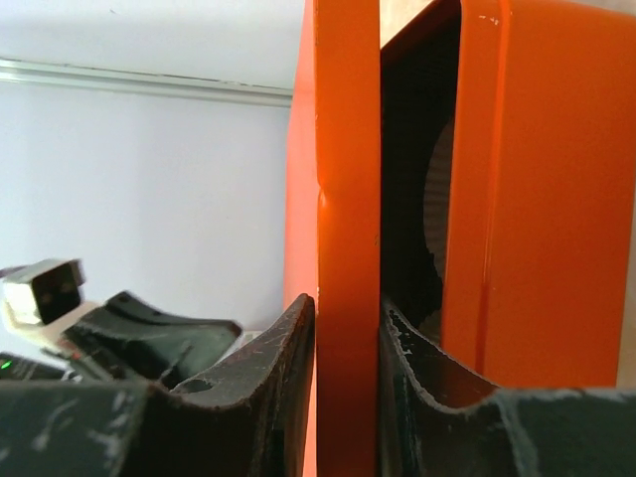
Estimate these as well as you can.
Depth estimate for pixel (276, 120), please. Tell me briefly. Answer: About 844 mm from the camera.
What's the extra depth of pixel (378, 365) beyond pixel (561, 439)? Tell me briefly. Answer: Estimated 81 mm.
Is pixel (522, 356) at a shallower depth than pixel (219, 282)? (Y/N) Answer: Y.
From where this photo was taken, how far away is pixel (49, 233)? Answer in a sentence. Answer: Pixel (49, 233) sits about 788 mm away.
Estimate the camera's range to pixel (294, 452). Tell me briefly. Answer: 99 mm, roughly.
